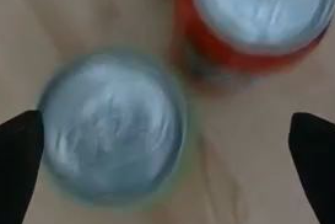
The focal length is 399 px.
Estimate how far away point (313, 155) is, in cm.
9.5
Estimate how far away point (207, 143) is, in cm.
25.4
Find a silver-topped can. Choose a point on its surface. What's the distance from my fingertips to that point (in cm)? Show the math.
Where the fingertips would meet: at (172, 132), depth ≈ 11.0 cm
Silver-topped can: at (112, 127), depth ≈ 13.6 cm
Forward = object depth - fingertip depth = 13.6 - 11.0 = 2.6 cm
Right of the fingertips ≈ -1.8 cm
Down from the fingertips ≈ 0.3 cm
Total distance = sqrt(forward^2 + right^2 + down^2) = sqrt(2.6^2 + (-1.8)^2 + 0.3^2) = 3.2 cm
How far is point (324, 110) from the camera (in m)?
0.255
